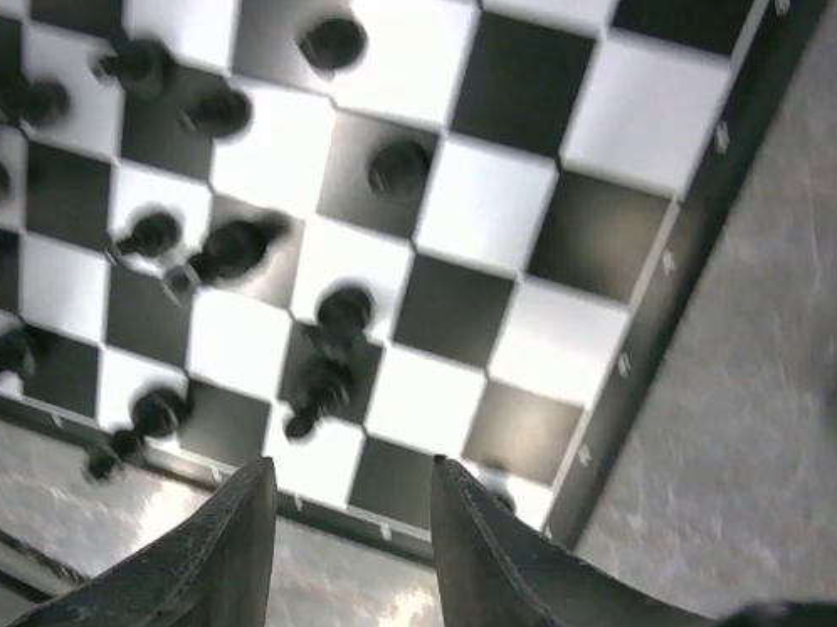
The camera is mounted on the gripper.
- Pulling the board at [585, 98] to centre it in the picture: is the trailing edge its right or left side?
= right
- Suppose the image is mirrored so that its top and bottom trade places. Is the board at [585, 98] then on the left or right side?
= right
